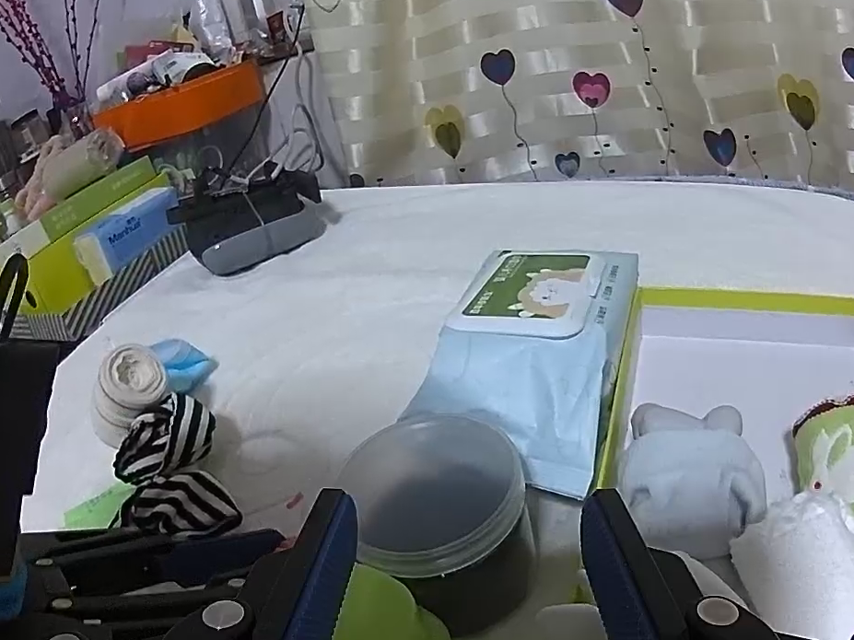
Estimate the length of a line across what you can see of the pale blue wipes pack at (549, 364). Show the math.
True span ≈ 7.7 cm
Endpoints: (438, 340), (613, 379)
Span in the image = √((613 - 438)² + (379 - 340)²) = 179 px
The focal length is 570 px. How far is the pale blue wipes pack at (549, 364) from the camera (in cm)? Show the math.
Depth = focal length × true span / span in the image = 570 × 7.7 / 179 = 24.5 cm
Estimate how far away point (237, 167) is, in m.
0.861
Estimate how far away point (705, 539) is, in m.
0.173
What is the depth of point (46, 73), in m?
0.767
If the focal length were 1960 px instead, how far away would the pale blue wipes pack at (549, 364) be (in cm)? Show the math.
Depth = focal length × true span / span in the image = 1960 × 7.7 / 179 = 84.3 cm
